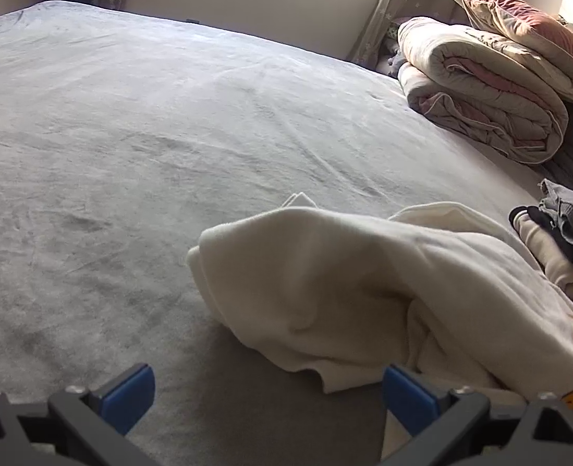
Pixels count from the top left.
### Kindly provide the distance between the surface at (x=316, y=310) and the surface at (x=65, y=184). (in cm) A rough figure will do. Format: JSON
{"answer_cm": 24}

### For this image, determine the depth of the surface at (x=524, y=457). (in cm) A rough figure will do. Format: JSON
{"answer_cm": 6}

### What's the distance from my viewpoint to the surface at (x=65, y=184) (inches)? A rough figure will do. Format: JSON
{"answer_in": 12}

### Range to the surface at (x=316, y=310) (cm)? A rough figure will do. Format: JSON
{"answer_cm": 21}

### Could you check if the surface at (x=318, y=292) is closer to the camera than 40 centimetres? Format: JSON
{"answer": true}

